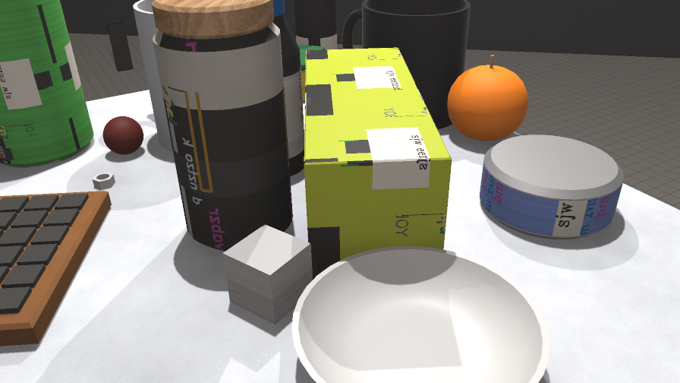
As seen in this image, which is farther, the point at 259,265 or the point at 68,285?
the point at 68,285

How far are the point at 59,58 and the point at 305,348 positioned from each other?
0.311 m

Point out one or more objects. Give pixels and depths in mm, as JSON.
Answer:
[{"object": "block", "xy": [268, 272], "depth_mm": 274}, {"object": "box", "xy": [369, 156], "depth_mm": 284}, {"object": "ball", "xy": [123, 135], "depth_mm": 441}, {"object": "bowl", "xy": [418, 321], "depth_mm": 283}]

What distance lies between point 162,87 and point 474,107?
24.0 cm

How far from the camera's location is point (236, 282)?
292 millimetres

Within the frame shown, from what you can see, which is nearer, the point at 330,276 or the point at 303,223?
the point at 330,276

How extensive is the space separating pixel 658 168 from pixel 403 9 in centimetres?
213.5

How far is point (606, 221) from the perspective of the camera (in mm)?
348

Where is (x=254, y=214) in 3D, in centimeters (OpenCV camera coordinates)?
(-4.9, 1.3, 32.7)

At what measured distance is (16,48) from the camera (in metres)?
0.397

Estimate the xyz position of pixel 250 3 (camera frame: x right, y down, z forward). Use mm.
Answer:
(-44, -92, 278)

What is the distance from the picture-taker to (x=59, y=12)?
42.2 cm

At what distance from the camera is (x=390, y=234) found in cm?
30.2

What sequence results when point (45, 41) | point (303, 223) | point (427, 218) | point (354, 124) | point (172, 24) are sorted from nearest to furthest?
1. point (172, 24)
2. point (427, 218)
3. point (354, 124)
4. point (303, 223)
5. point (45, 41)

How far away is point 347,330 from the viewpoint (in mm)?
276

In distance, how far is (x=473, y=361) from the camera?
26.0 cm

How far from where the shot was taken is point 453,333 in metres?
0.275

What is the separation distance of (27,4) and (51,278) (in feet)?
0.677
